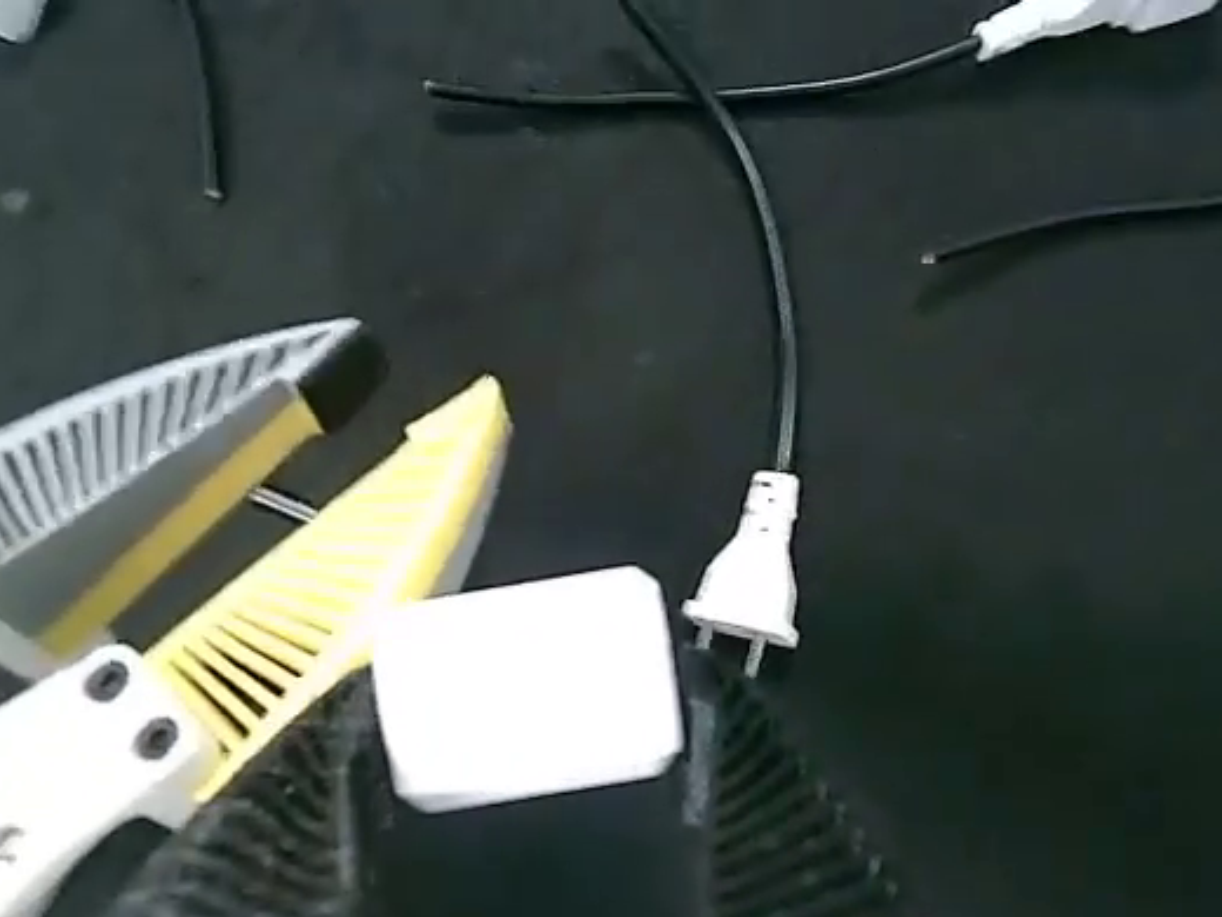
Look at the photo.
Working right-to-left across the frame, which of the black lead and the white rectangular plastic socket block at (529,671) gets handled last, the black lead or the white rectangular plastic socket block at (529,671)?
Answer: The white rectangular plastic socket block.
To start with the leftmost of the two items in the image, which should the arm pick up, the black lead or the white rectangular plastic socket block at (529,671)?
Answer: The white rectangular plastic socket block.
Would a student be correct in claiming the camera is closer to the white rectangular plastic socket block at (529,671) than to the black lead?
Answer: Yes.
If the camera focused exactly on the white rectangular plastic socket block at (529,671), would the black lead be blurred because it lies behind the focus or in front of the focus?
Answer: Behind the focus.
